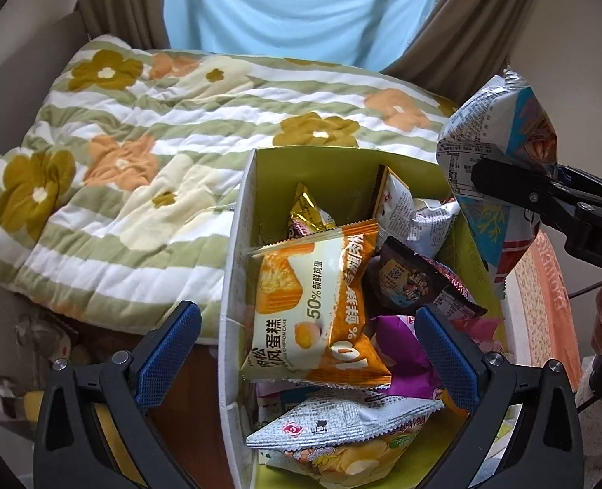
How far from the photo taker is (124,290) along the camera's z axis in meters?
0.41

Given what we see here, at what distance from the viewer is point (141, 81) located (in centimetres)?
63.6

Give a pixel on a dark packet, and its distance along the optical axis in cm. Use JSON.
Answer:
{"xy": [416, 285], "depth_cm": 20.1}

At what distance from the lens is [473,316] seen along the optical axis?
18.9cm

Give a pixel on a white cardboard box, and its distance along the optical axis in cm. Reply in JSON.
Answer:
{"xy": [233, 269], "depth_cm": 17.7}

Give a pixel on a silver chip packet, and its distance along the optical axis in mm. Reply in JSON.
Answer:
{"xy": [342, 429], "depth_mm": 121}

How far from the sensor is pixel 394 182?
0.25 meters

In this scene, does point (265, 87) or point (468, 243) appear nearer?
point (468, 243)

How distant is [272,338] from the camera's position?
0.489 feet

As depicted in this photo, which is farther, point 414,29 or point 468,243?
point 414,29

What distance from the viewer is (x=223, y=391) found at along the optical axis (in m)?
0.14

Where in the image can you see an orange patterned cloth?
(544, 306)

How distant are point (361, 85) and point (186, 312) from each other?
105.0 cm

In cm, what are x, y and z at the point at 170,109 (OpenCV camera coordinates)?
(-42.7, -43.0, 66.2)

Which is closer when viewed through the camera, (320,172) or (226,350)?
(226,350)

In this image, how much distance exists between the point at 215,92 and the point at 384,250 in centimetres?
80.8

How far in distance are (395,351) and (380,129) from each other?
2.547 ft

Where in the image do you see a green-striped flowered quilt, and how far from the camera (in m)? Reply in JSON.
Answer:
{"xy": [144, 145], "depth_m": 0.589}

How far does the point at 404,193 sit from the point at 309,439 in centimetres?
23.7

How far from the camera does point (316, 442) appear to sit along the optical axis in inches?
4.52

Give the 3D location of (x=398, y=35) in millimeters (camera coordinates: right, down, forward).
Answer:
(523, -1130, 954)

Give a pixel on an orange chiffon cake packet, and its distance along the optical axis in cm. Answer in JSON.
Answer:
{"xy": [317, 302], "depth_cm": 14.7}

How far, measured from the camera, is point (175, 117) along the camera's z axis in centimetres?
65.1
